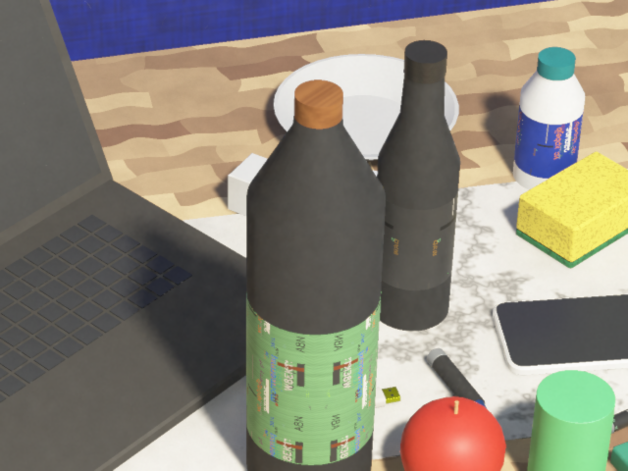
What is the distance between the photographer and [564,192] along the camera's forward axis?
1.65 m

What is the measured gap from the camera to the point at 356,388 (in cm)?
137.3

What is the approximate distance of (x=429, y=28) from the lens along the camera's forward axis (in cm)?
190.9

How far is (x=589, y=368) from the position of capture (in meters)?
1.54

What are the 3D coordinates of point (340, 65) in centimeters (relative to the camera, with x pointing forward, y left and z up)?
(182.2, -2.4, 14.9)

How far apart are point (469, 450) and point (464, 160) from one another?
0.41m

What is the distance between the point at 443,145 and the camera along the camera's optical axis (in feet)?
4.87

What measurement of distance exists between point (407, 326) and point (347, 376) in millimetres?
216

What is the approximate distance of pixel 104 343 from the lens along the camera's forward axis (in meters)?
1.54

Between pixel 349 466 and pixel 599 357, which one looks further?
pixel 599 357

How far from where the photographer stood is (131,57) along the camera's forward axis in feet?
6.11

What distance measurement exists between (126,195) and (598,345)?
0.40 metres

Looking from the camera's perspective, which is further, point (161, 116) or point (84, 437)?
point (161, 116)

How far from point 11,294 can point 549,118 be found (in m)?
0.45

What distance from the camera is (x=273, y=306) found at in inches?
52.23

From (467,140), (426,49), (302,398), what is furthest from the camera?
(467,140)

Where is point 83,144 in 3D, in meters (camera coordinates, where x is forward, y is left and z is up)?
(1.674, 0.185, 0.073)
